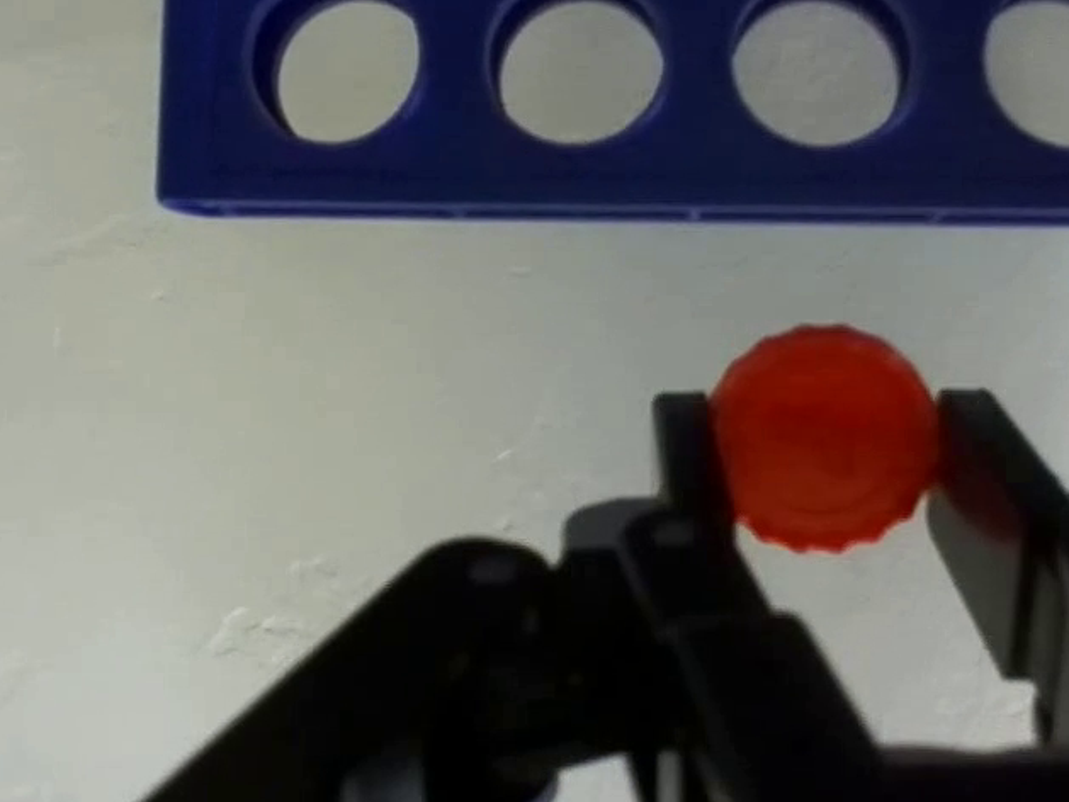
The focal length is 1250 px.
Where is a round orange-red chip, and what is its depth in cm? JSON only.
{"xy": [821, 396], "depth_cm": 15.6}
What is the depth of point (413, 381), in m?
0.317
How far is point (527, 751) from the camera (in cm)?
12.0
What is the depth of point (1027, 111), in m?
0.337
